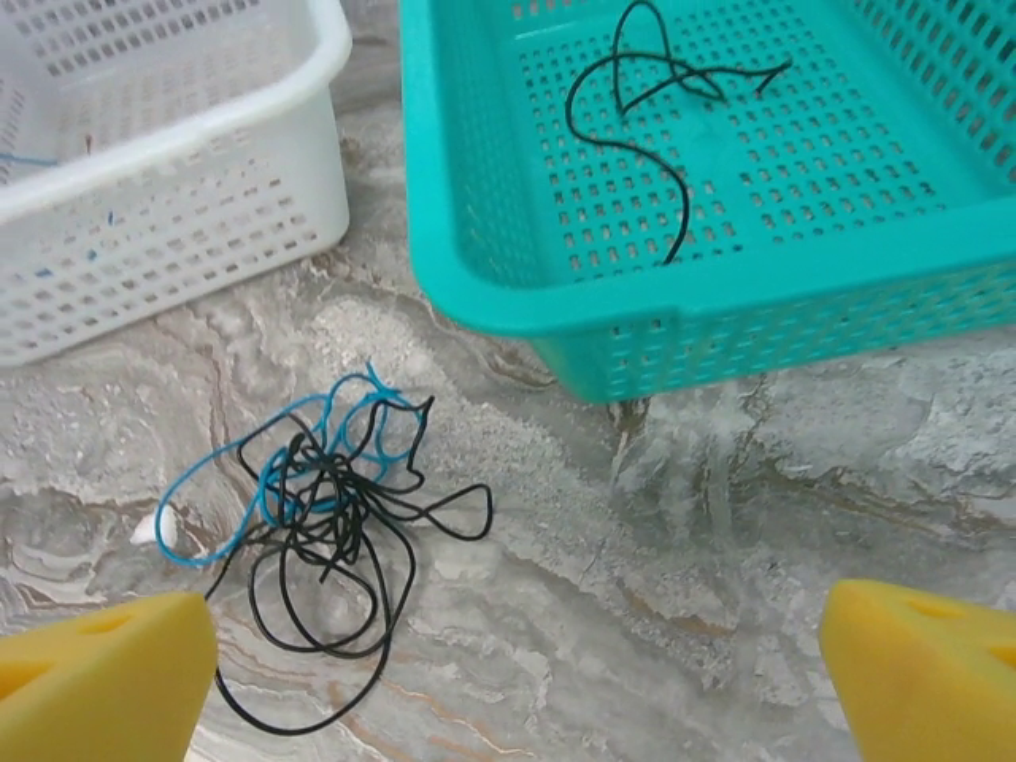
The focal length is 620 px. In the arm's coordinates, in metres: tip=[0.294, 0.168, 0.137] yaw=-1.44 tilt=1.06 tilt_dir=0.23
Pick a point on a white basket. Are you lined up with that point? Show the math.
White basket: at (115, 253)
Going straight down, the gripper lands at: (591, 717)
Gap right in the image ≈ -0.181 m
Gap up in the image ≈ 0.174 m
Image right, in the arm's axes = (cos(yaw), sin(yaw)) = (cos(-1.44), sin(-1.44)) = (0.130, -0.991)
Image up, in the arm's axes = (-sin(yaw), cos(yaw)) = (0.991, 0.130)
Move = gap right × image right + gap up × image up = -0.181 × (0.130, -0.991) + 0.174 × (0.991, 0.130) = (0.149, 0.202) m
Goal = tip + move = (0.294, 0.168) + (0.149, 0.202) = (0.443, 0.370) m
Length of the move = √(0.149² + 0.202²) = 0.251 m
Lined up (within 0.02 m)? 0.251 ≥ 0.02, so no
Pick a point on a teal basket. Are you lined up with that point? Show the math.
Teal basket: at (908, 173)
Going straight down, the gripper lands at: (591, 717)
Gap right in the image ≈ 0.167 m
Gap up in the image ≈ 0.214 m
Image right, in the arm's axes = (cos(yaw), sin(yaw)) = (cos(-1.44), sin(-1.44)) = (0.130, -0.991)
Image up, in the arm's axes = (-sin(yaw), cos(yaw)) = (0.991, 0.130)
Move = gap right × image right + gap up × image up = 0.167 × (0.130, -0.991) + 0.214 × (0.991, 0.130) = (0.234, -0.138) m
Goal = tip + move = (0.294, 0.168) + (0.234, -0.138) = (0.528, 0.030) m
Length of the move = √(0.234² + (-0.138)²) = 0.272 m
Lined up (within 0.02 m)? 0.272 ≥ 0.02, so no
